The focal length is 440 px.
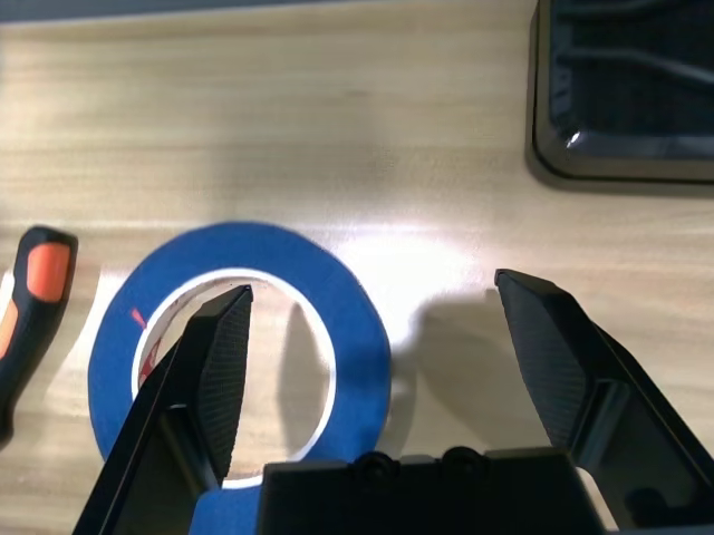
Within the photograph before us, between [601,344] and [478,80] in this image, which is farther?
[478,80]

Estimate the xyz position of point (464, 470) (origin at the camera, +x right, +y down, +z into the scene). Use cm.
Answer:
(1.7, 3.0, 6.4)

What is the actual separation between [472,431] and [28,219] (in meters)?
0.226

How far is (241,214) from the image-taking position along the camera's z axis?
7.70 inches

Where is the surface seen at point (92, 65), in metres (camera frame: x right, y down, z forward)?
(-0.131, -0.102, 0.219)

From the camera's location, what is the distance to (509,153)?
0.606ft

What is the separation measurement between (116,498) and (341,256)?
0.439ft

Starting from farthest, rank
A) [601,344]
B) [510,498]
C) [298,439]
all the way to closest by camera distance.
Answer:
[298,439]
[601,344]
[510,498]

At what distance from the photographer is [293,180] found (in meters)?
0.194

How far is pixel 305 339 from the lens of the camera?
18.5cm

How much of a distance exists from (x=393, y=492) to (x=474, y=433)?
12.3 cm

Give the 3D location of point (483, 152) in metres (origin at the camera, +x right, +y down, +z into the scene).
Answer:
(0.056, -0.049, 0.186)

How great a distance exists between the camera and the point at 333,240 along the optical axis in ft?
0.620

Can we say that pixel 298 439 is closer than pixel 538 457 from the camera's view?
No

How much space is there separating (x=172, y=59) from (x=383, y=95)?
106 mm

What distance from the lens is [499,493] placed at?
0.199 feet

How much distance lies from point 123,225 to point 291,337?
0.314 feet

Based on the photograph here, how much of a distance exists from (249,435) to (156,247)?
3.59 inches

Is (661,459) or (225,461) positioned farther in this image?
(225,461)

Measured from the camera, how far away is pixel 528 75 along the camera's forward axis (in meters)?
0.191

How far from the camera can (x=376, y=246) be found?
186 millimetres

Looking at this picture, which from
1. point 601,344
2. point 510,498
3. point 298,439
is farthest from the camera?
point 298,439

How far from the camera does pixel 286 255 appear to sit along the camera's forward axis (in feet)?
0.609
